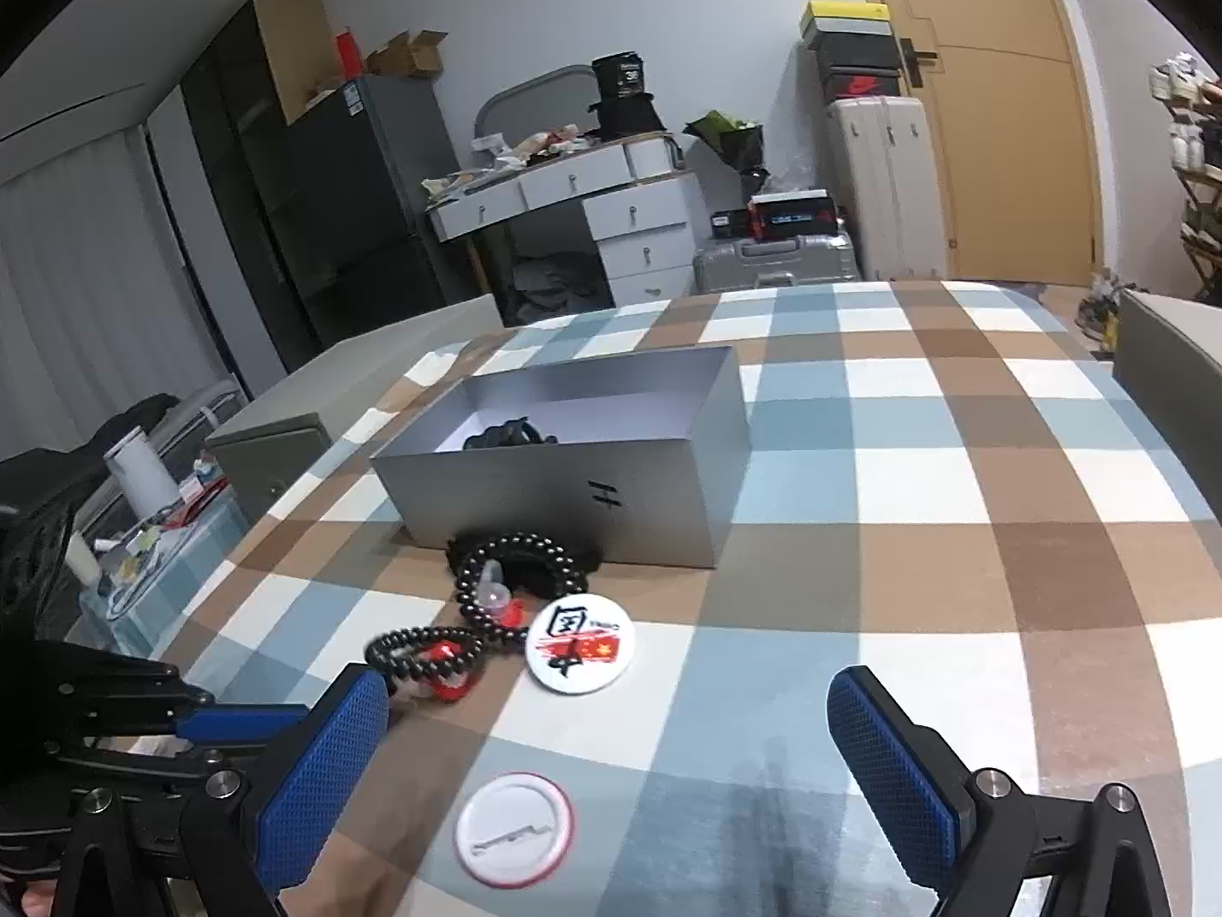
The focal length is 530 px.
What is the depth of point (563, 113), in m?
1.65
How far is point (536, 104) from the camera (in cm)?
165.2
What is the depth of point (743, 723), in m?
0.16
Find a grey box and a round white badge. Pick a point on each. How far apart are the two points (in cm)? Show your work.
Grey box: pixel (640, 479), depth: about 20.6 cm
Round white badge: pixel (578, 645), depth: about 19.7 cm
Gap across the image: about 6.8 cm
Depth gap = 20.6 - 19.7 = 0.9 cm
Total distance = sqrt(gap across the image^2 + depth gap^2) = sqrt(6.8^2 + 0.9^2) = 6.9 cm
